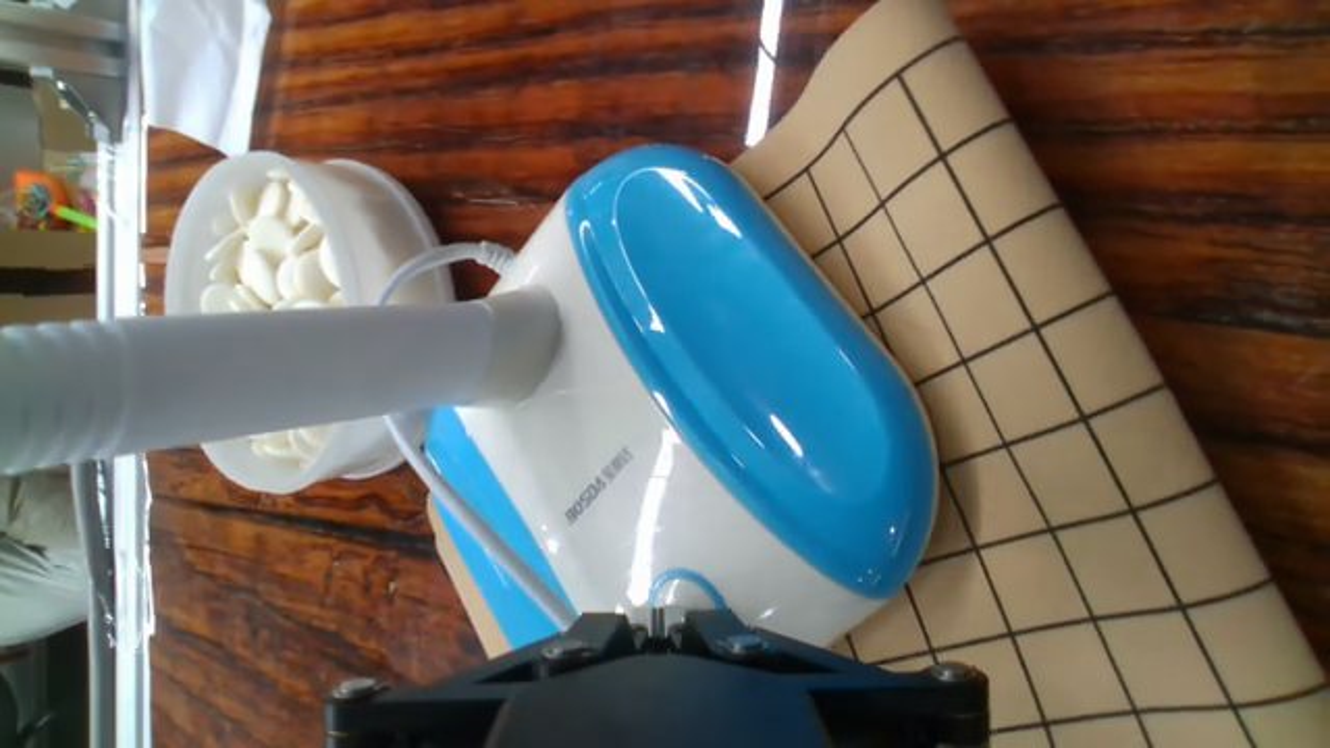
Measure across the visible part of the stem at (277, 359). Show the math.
Physical size ≈ 2.9 cm
Edge pixels: (273, 312), (284, 428)
Size in the image = √((284 − 273)² + (428 − 312)²) = 117 px
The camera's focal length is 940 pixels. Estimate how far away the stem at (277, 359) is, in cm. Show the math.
Depth = focal length × physical size / size in the image = 940 × 2.9 / 117 = 23.3 cm
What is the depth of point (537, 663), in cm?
13.5
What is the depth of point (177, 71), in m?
0.45
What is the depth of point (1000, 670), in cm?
24.5
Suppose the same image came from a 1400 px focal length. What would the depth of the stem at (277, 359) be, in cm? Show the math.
Depth = focal length × physical size / size in the image = 1400 × 2.9 / 117 = 34.7 cm
